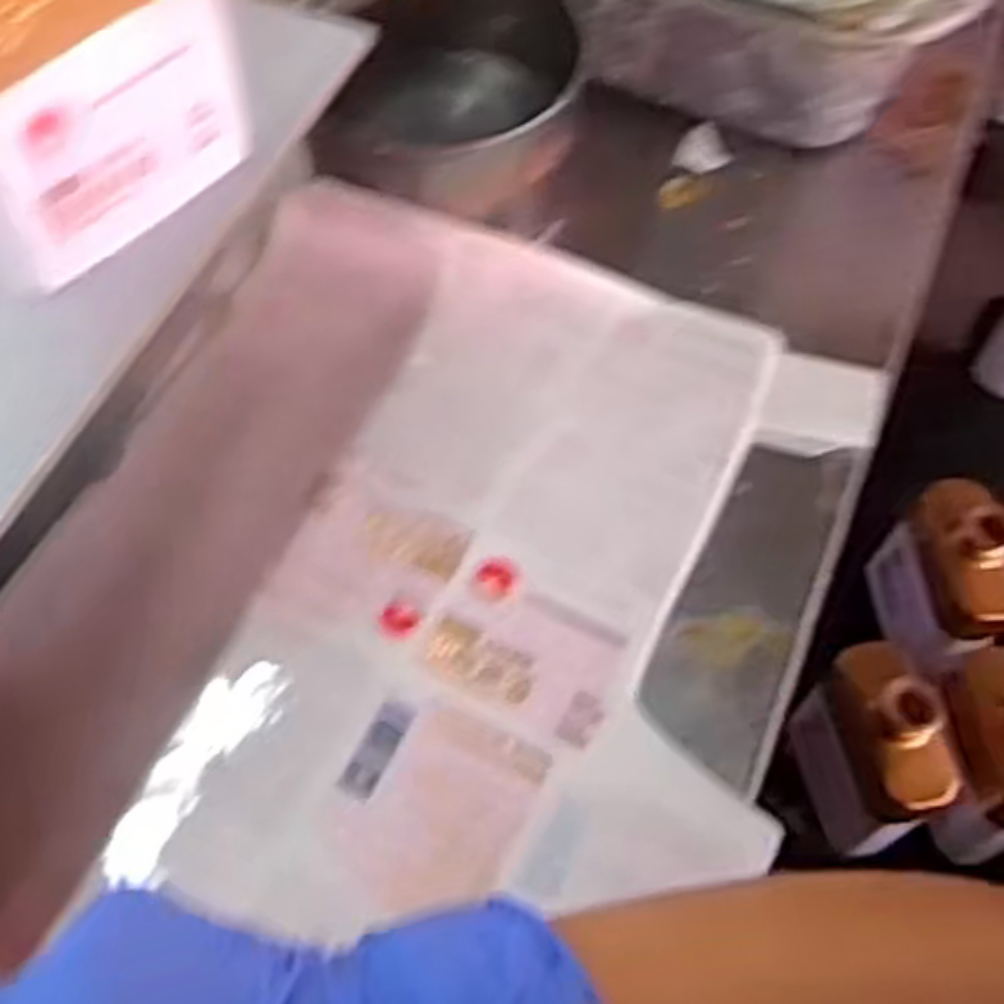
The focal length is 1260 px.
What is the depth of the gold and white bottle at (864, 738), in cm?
88.3
